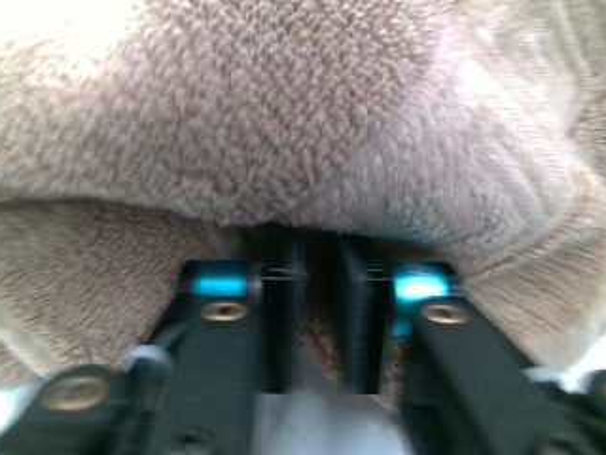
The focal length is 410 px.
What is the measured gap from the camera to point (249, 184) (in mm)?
77

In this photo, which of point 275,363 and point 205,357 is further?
point 275,363

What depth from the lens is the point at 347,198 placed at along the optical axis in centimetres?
7.9

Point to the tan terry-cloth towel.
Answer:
(266, 143)

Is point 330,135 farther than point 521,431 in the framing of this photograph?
Yes

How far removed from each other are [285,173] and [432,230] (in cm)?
3.3

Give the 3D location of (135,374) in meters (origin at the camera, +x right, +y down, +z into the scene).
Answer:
(-0.025, 0.022, 0.058)

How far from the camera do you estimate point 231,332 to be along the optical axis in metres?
0.065

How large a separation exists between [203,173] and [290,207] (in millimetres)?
18

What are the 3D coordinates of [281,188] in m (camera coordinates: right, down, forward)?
(-0.004, -0.007, 0.077)

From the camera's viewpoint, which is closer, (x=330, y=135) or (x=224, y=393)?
(x=224, y=393)

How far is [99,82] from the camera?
0.221 ft

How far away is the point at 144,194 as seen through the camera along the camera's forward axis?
76mm

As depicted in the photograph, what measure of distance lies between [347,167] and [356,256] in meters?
0.020

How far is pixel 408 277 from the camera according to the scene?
8.2 cm

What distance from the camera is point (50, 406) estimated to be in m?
0.052

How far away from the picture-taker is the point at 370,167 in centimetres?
7.7
